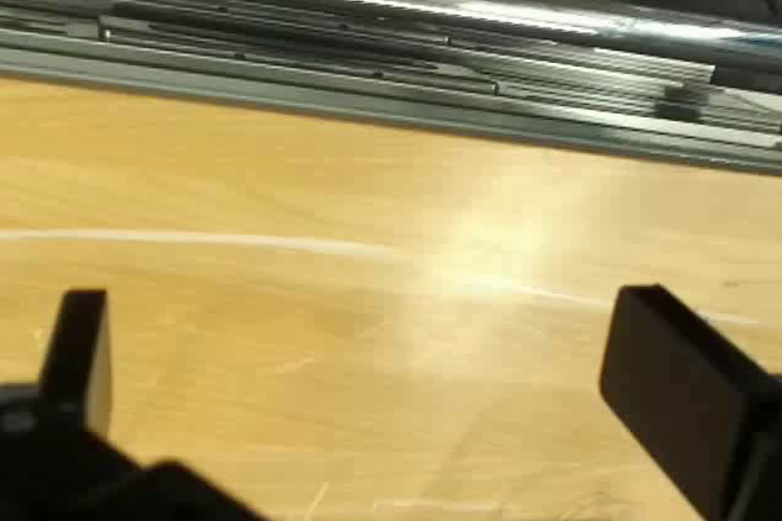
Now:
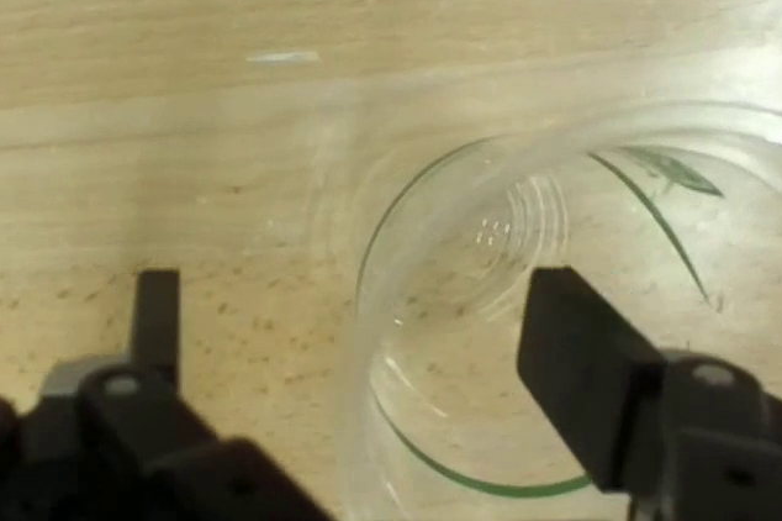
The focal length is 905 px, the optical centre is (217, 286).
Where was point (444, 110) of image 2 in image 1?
hidden
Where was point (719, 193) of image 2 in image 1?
out of view
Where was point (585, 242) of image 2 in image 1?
out of view
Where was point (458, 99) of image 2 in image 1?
hidden
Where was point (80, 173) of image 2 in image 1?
out of view
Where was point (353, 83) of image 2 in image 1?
out of view
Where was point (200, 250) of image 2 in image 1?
out of view
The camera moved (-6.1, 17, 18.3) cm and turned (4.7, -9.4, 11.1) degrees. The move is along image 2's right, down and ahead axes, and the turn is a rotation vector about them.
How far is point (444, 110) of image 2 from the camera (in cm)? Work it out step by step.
In image 1: hidden, so can't triangulate
Depth by eye ≈ 24.4 cm
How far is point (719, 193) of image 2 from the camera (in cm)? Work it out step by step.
In image 1: out of view, so can't triangulate
Depth by eye ≈ 25.2 cm
